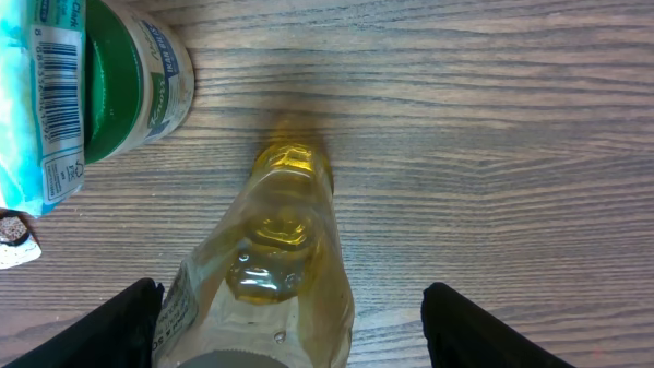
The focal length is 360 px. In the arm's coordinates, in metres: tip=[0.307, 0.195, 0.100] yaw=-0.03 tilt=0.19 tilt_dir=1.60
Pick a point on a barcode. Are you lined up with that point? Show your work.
Barcode: at (58, 55)
Where the gripper would land: (304, 187)
Offset right in the image ≈ -0.064 m
Offset up in the image ≈ 0.064 m
Image right, in the arm's axes = (cos(yaw), sin(yaw)) = (cos(-0.03), sin(-0.03)) = (1.000, -0.030)
Image up, in the arm's axes = (-sin(yaw), cos(yaw)) = (0.030, 1.000)
Move = offset right × image right + offset up × image up = -0.064 × (1.000, -0.030) + 0.064 × (0.030, 1.000) = (-0.062, 0.066) m
Target = tip + move = (0.307, 0.195) + (-0.062, 0.066) = (0.245, 0.261) m
Length of the move = √((-0.062)² + 0.066²) = 0.091 m
Lined up (within 0.02 m)? 0.091 ≥ 0.02, so no
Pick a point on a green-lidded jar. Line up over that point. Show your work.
Green-lidded jar: at (141, 79)
Where the gripper would land: (304, 187)
Offset right in the image ≈ -0.059 m
Offset up in the image ≈ 0.058 m
Image right, in the arm's axes = (cos(yaw), sin(yaw)) = (cos(-0.03), sin(-0.03)) = (1.000, -0.030)
Image up, in the arm's axes = (-sin(yaw), cos(yaw)) = (0.030, 1.000)
Move = offset right × image right + offset up × image up = -0.059 × (1.000, -0.030) + 0.058 × (0.030, 1.000) = (-0.057, 0.060) m
Target = tip + move = (0.307, 0.195) + (-0.057, 0.060) = (0.250, 0.255) m
Length of the move = √((-0.057)² + 0.060²) = 0.083 m
Lined up before moving (within 0.02 m)? 0.083 ≥ 0.02, so no
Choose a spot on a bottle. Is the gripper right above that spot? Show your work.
Bottle: at (257, 309)
Where the gripper would land: (304, 187)
Offset right in the image ≈ -0.008 m
Offset up in the image ≈ 0.013 m (measured in the arm's xy plane; from this camera angle, the point appears below the landing spot)
Image right, in the arm's axes = (cos(yaw), sin(yaw)) = (cos(-0.03), sin(-0.03)) = (1.000, -0.030)
Image up, in the arm's axes = (-sin(yaw), cos(yaw)) = (0.030, 1.000)
Move = offset right × image right + offset up × image up = -0.008 × (1.000, -0.030) + 0.013 × (0.030, 1.000) = (-0.008, 0.013) m
Target = tip + move = (0.307, 0.195) + (-0.008, 0.013) = (0.299, 0.208) m
Length of the move = √((-0.008)² + 0.013²) = 0.015 m
Lined up (within 0.02 m)? 0.015 < 0.02, so yes
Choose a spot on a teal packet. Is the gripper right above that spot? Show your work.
Teal packet: at (19, 11)
Where the gripper would land: (304, 187)
Offset right in the image ≈ -0.063 m
Offset up in the image ≈ 0.072 m
Image right, in the arm's axes = (cos(yaw), sin(yaw)) = (cos(-0.03), sin(-0.03)) = (1.000, -0.030)
Image up, in the arm's axes = (-sin(yaw), cos(yaw)) = (0.030, 1.000)
Move = offset right × image right + offset up × image up = -0.063 × (1.000, -0.030) + 0.072 × (0.030, 1.000) = (-0.061, 0.074) m
Target = tip + move = (0.307, 0.195) + (-0.061, 0.074) = (0.246, 0.269) m
Length of the move = √((-0.061)² + 0.074²) = 0.096 m
Lined up (within 0.02 m)? 0.096 ≥ 0.02, so no
